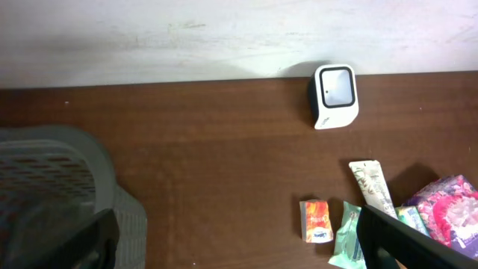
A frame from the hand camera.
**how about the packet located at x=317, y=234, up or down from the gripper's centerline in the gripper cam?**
down

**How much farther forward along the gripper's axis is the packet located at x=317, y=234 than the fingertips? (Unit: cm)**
25.7 centimetres

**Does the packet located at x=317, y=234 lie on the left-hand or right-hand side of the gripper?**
right

